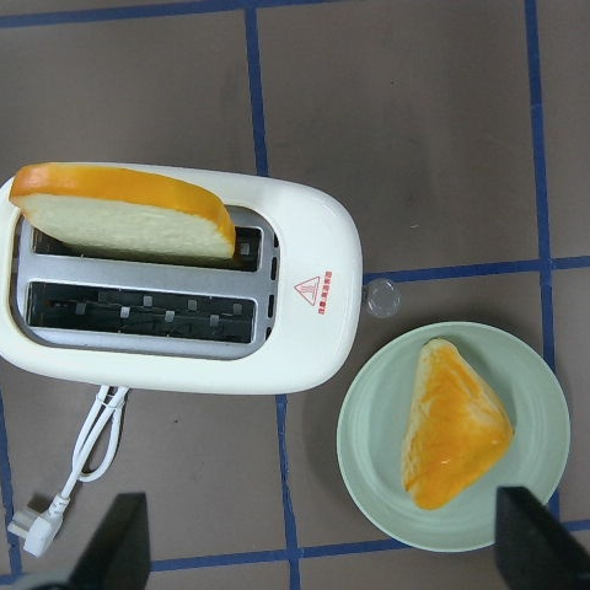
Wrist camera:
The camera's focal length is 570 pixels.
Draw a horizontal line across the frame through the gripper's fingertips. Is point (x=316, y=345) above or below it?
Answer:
Above.
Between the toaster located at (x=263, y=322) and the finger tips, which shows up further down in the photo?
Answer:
The finger tips.
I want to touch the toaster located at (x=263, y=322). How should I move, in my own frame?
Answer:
0.8 in left / 1.0 in up / 6.8 in forward.
